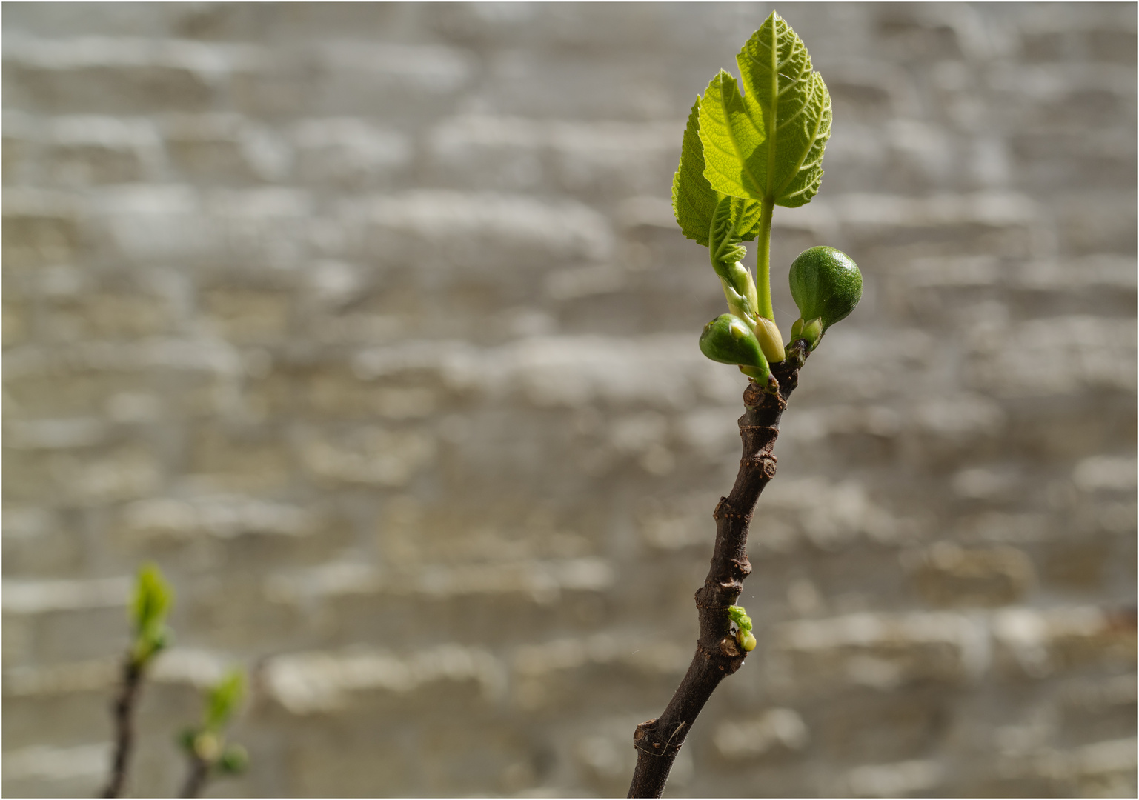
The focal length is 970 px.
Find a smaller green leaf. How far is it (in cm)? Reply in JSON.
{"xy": [703, 195], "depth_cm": 23.5}
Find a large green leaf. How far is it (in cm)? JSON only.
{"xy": [768, 121], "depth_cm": 21.7}
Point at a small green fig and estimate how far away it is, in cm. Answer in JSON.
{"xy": [825, 284], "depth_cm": 23.4}
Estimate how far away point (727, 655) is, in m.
0.225
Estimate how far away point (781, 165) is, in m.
0.219
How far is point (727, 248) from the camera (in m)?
0.235
